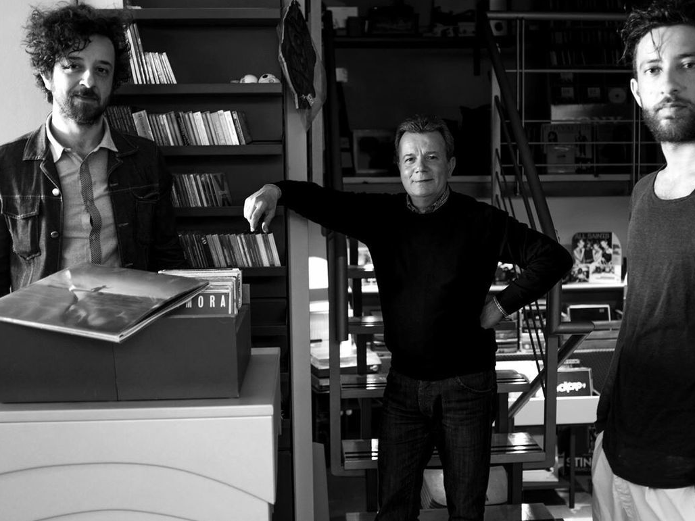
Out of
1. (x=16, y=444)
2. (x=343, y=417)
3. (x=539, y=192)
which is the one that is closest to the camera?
(x=16, y=444)

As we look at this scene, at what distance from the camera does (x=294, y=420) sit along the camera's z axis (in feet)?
8.11

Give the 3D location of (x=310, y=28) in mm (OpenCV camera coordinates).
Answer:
(-139, -878, 2837)

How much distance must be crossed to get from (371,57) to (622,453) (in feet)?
14.9

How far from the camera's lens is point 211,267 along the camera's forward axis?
272cm

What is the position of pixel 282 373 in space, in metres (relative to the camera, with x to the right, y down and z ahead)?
(-0.23, 0.40, 2.68)

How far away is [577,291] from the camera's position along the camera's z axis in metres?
5.74

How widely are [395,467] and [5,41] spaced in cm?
174

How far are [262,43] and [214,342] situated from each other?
6.11ft

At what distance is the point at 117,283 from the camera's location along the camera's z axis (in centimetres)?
121

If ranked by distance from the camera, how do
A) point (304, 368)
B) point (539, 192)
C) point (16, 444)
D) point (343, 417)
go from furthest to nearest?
point (343, 417), point (539, 192), point (304, 368), point (16, 444)

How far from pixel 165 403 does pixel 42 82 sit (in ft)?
4.44

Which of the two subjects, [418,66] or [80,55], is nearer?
[80,55]

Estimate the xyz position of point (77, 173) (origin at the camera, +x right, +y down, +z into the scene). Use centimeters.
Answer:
(-71, -23, 200)

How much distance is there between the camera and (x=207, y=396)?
1.19m

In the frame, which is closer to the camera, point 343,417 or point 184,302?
point 184,302

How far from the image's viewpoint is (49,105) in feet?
7.59

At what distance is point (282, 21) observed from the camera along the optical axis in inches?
103

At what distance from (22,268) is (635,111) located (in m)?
4.43

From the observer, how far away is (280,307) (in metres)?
2.84

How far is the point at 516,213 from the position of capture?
5700 millimetres

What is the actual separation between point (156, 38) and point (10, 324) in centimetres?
184

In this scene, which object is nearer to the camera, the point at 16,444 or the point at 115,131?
the point at 16,444
